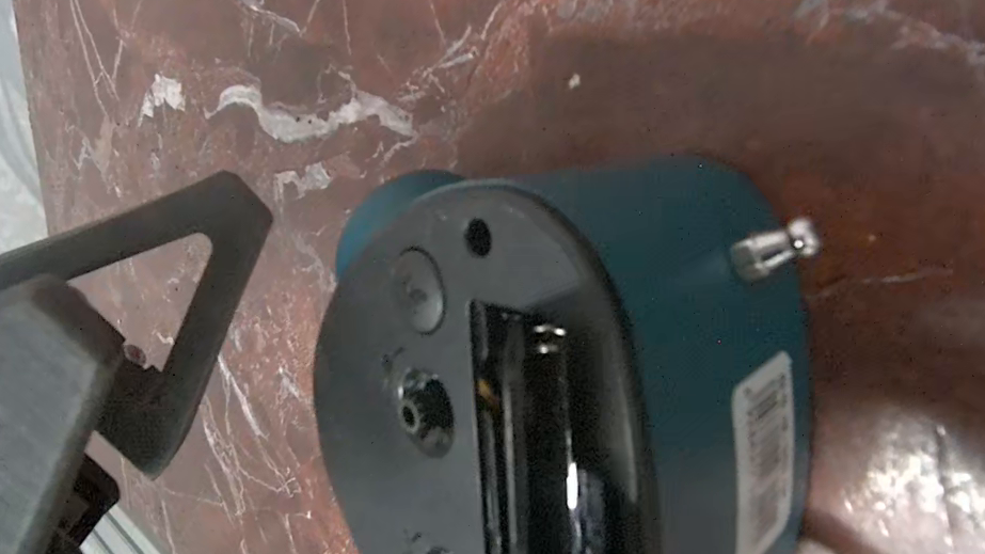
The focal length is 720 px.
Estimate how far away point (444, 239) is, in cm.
10.5
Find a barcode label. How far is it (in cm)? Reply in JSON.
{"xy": [766, 423], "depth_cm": 11.2}
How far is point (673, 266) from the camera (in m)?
0.10
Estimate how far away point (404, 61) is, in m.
0.19
